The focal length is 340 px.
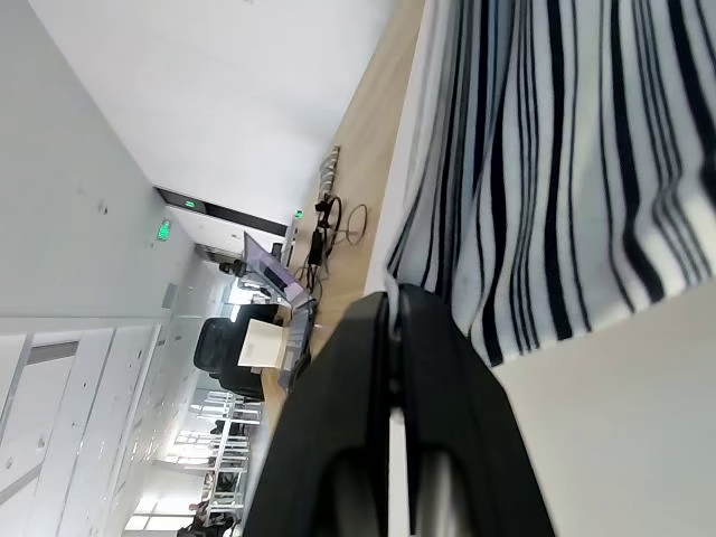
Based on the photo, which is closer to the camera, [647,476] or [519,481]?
[519,481]

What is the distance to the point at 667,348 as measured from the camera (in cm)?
12.1

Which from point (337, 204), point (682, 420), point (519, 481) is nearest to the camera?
point (519, 481)

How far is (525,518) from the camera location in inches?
1.81

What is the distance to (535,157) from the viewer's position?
0.127 metres

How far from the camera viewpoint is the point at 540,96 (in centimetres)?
13.7

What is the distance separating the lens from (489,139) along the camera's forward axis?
0.131 metres

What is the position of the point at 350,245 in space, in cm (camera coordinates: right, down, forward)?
(-3.4, -6.7, 57.8)

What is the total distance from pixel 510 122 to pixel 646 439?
0.420 feet

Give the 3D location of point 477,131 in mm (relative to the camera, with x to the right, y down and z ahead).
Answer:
(41, -59, 130)

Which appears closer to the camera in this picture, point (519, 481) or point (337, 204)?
point (519, 481)

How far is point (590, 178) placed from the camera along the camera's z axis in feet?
0.381

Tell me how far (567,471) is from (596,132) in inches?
5.33

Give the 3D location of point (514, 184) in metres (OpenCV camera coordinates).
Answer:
(0.052, -0.037, 0.124)

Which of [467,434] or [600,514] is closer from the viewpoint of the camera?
[467,434]

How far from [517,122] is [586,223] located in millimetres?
52

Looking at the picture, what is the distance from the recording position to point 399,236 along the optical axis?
10.8cm

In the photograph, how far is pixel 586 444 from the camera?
14.0 centimetres

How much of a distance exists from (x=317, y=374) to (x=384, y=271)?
4.5cm

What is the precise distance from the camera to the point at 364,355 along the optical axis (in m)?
0.067

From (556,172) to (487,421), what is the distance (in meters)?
0.102

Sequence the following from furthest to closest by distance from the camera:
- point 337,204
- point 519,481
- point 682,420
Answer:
1. point 337,204
2. point 682,420
3. point 519,481

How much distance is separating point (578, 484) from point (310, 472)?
5.49 inches
